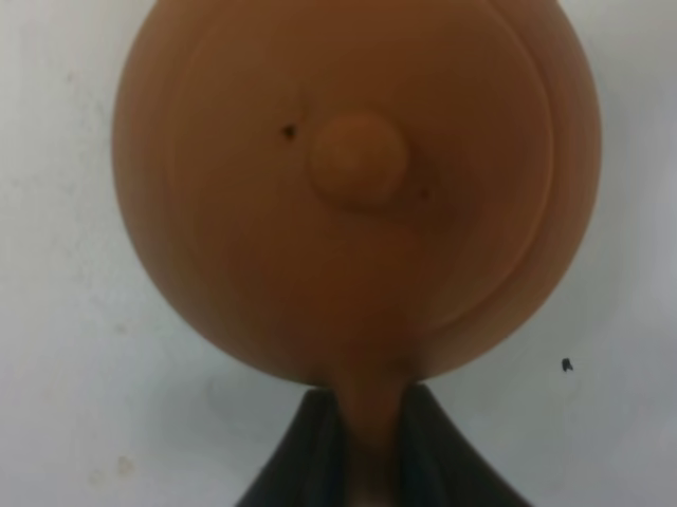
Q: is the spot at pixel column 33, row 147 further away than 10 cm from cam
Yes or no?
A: Yes
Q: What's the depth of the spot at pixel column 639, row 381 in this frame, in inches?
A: 6.7
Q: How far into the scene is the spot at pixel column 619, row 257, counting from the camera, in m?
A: 0.166
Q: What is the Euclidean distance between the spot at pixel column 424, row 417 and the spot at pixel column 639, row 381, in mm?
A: 95
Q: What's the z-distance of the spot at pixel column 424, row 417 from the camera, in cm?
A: 10.1
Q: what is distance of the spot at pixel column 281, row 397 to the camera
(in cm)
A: 16.2
